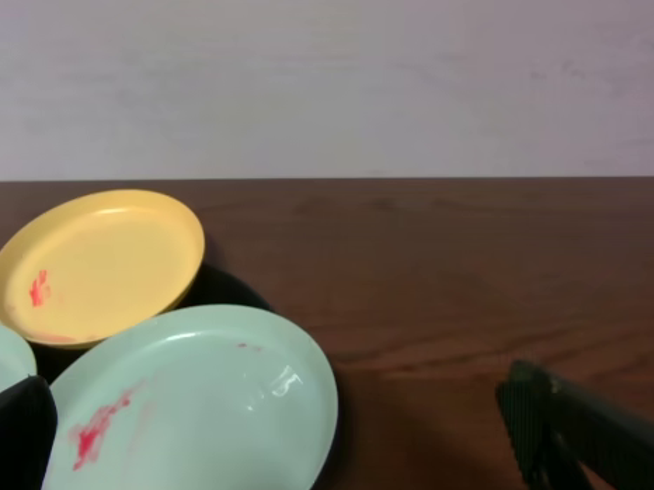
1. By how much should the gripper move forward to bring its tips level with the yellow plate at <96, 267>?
About 28.5 centimetres
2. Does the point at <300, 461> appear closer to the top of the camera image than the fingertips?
No
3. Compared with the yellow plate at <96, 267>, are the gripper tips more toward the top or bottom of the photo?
Bottom
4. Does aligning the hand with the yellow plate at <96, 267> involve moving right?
No
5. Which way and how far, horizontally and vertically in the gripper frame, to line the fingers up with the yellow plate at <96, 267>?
Left: 15.3 centimetres and down: 11.9 centimetres
